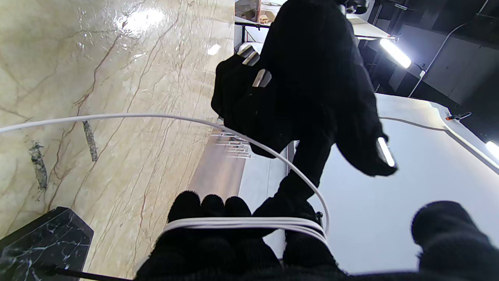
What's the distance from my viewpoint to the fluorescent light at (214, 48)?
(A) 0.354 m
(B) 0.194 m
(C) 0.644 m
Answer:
C
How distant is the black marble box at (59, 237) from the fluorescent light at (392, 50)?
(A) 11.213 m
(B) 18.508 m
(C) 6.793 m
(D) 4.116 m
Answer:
D
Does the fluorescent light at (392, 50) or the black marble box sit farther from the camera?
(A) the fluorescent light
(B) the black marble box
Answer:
A
